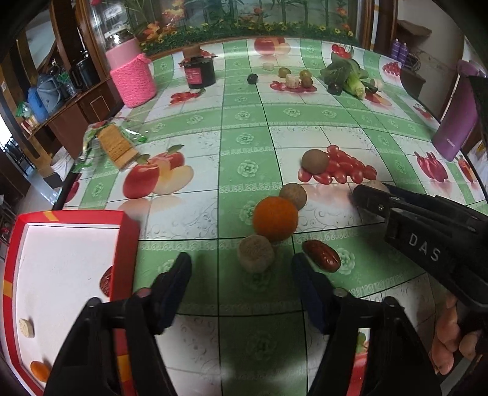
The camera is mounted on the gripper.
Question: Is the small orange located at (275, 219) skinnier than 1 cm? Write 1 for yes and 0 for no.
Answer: 0

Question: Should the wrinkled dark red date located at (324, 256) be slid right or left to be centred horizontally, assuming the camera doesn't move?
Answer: left

